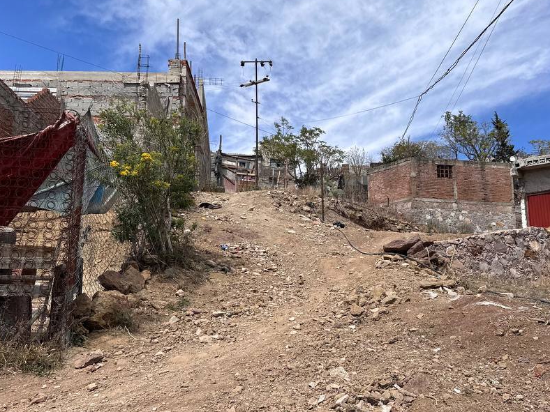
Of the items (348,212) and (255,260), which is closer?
(255,260)

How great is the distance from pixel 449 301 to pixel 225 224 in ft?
23.9

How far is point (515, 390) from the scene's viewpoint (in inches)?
136

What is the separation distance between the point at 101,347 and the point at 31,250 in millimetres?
1239

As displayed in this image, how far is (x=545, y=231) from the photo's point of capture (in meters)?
10.4

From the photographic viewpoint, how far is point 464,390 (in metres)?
3.55

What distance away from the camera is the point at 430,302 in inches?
225

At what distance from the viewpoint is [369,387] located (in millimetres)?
3731

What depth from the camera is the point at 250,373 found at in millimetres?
4284

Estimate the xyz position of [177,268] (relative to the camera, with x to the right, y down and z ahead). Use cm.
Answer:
(-148, 97, 771)

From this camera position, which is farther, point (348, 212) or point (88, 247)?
point (348, 212)

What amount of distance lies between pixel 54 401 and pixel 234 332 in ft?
7.24

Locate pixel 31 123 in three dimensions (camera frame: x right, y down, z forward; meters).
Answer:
(-5.42, -1.86, 11.40)

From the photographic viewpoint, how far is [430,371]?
12.7 feet

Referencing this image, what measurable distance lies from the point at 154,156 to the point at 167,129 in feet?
2.62

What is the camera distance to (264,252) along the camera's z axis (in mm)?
9971

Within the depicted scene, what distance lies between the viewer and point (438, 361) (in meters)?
4.11

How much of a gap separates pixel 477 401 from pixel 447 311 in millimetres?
1964

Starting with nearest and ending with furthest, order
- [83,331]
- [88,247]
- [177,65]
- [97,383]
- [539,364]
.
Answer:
1. [539,364]
2. [97,383]
3. [83,331]
4. [88,247]
5. [177,65]

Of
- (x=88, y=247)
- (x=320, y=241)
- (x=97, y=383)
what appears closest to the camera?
(x=97, y=383)

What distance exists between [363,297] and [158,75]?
1586 cm

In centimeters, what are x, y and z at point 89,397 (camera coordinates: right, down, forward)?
(-152, 159, 420)

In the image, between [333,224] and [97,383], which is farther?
[333,224]
